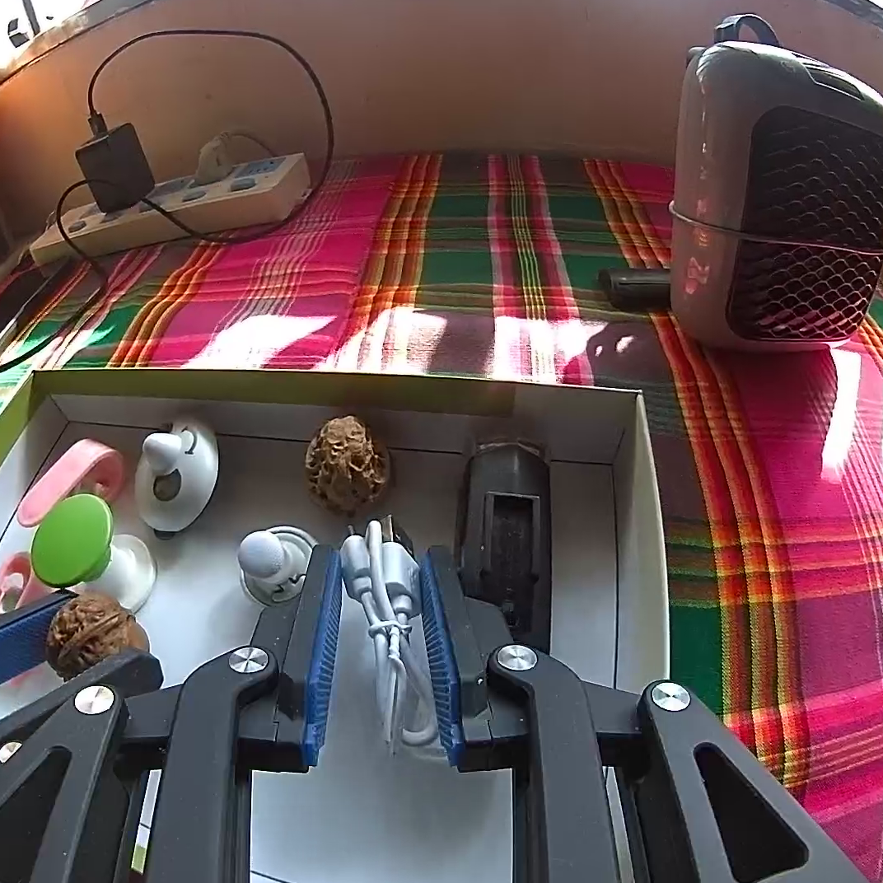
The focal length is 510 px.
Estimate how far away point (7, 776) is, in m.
0.045
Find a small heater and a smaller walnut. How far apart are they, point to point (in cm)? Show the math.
Small heater: pixel (750, 245), depth ≈ 13.6 cm
Smaller walnut: pixel (343, 456), depth ≈ 14.1 cm
Offset across the image ≈ 16.2 cm
Depth offset = 14.1 - 13.6 = 0.5 cm
Total distance = √(offset across the image² + depth offset²) = √(16.2² + 0.5²) = 16.2 cm
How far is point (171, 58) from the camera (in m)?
0.327
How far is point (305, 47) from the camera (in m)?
0.316
